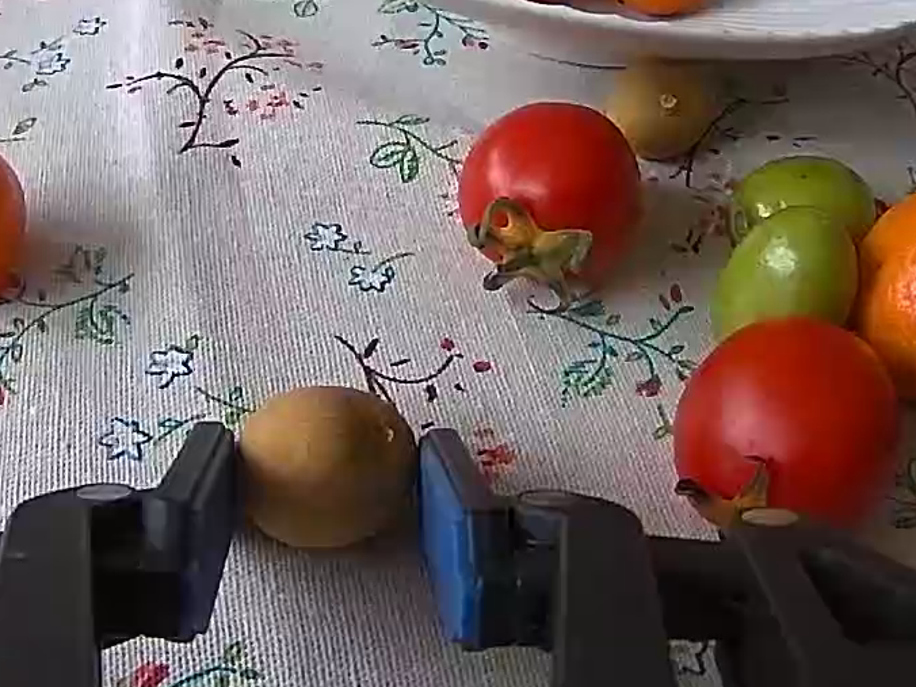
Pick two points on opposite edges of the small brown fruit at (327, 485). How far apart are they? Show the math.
Actual size: about 2.3 cm
Endpoints: (327, 386), (327, 550)
Size in pixels = 550 - 386 = 164 px
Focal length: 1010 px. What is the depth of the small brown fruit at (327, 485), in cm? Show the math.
Depth = focal length * actual size / size in pixels = 1010 * 2.3 / 164 = 14.2 cm
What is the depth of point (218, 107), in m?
0.23
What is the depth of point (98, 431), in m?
0.17
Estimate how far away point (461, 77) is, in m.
0.24
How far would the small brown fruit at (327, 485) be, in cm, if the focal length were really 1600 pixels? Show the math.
Depth = focal length * actual size / size in pixels = 1600 * 2.3 / 164 = 22.4 cm
